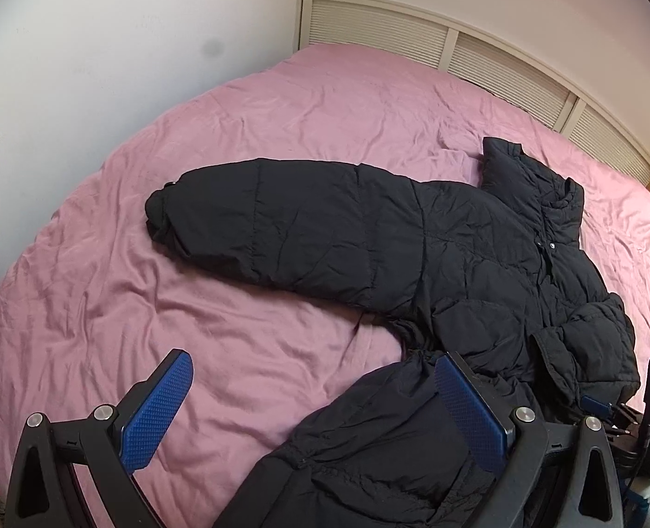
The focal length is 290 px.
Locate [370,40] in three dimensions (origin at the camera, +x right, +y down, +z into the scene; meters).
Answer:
(0.245, -1.131, 1.109)

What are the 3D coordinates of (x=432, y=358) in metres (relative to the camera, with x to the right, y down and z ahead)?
(0.115, 0.100, 0.278)

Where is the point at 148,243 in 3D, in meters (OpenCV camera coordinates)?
(-0.233, -0.028, 0.328)

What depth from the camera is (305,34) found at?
1.19 meters

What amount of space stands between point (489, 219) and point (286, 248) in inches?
12.46

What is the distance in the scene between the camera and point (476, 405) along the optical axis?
0.07m

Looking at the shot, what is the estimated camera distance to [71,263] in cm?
27.9

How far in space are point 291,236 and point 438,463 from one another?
28.0cm

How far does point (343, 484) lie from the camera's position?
184 mm

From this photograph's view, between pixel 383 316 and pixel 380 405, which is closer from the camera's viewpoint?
pixel 380 405

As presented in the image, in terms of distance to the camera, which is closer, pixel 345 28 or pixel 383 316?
pixel 383 316

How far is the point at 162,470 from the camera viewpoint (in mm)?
199

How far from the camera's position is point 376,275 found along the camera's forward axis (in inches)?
12.61

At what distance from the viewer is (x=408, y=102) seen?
697mm

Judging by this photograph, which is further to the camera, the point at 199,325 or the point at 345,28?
the point at 345,28

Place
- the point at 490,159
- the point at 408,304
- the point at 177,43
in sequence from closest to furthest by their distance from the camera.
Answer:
the point at 408,304 < the point at 490,159 < the point at 177,43

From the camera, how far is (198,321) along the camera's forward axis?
288mm

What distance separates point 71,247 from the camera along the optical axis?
0.955ft

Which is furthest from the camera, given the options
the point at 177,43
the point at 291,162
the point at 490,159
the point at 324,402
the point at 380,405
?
the point at 177,43

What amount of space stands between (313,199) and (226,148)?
21.6cm

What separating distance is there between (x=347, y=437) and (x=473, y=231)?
331 mm

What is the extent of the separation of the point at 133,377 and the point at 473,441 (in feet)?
1.02

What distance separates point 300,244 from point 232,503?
0.28 m
